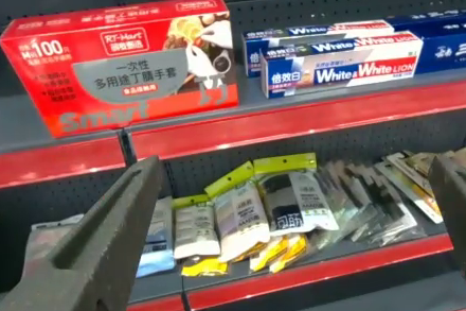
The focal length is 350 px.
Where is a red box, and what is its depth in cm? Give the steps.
Location: (123, 65)
Edge pixels: (22, 79), (233, 54)
Apparent size = √((233 - 22)² + (79 - 54)²) = 212 px
Physical size ≈ 22.7 cm
Distance from the camera = focal length · physical size / apparent size = 350 · 22.7 / 212 = 37.5 cm
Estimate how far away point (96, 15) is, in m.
0.380
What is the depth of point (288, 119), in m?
0.456
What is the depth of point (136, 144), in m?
0.431
